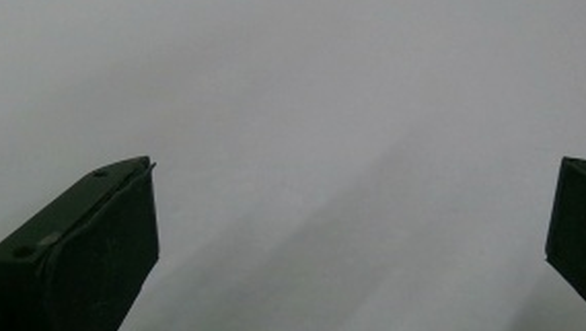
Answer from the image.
Pixel (321,87) further away than pixel (395,295)? True or false?
True.

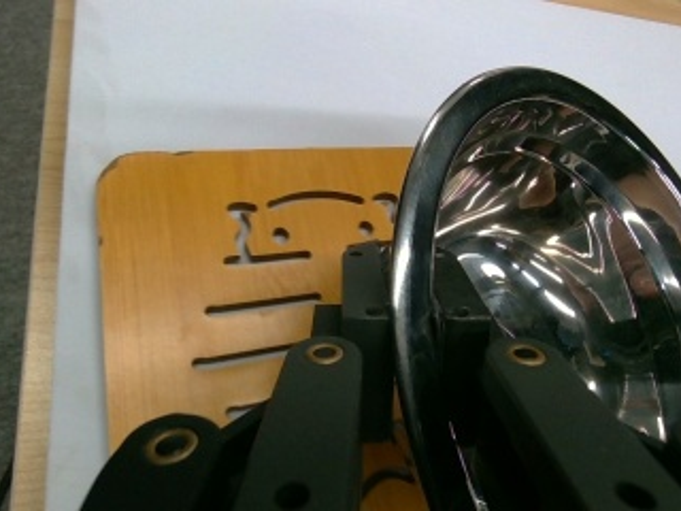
Pixel (101,113) further away than pixel (77,269)? True or false?
True.

